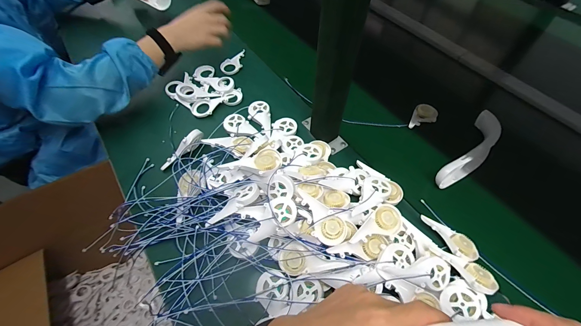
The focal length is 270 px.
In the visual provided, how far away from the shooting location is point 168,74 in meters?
0.600

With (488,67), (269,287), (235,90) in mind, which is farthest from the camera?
(488,67)

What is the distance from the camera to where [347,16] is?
1.038ft

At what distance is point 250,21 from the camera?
1012 millimetres

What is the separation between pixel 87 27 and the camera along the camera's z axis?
0.750 m

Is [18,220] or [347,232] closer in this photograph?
[347,232]

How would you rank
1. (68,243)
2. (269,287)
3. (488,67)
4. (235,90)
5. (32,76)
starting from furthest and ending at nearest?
1. (68,243)
2. (488,67)
3. (235,90)
4. (32,76)
5. (269,287)

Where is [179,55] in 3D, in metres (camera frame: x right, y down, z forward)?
(-0.246, -0.239, 0.600)

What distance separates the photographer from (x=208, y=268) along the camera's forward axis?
1.272ft

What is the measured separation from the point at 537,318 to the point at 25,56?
69.4 cm

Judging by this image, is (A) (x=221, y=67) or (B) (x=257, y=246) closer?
(B) (x=257, y=246)

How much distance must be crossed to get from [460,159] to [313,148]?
0.822 feet

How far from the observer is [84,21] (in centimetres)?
74.3

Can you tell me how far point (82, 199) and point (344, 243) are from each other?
26.99 inches

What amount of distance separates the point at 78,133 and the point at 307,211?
618 millimetres

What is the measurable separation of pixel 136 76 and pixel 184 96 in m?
0.094

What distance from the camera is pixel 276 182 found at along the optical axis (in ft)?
1.333

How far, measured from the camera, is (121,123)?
0.547 m

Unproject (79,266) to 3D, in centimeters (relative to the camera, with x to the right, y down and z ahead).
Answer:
(-64.9, 31.9, 83.1)

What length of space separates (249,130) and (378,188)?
0.271 meters

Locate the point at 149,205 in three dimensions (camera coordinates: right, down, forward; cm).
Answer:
(-23.3, 7.1, 44.7)

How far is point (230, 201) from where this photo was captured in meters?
0.418

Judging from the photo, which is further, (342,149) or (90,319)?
(90,319)
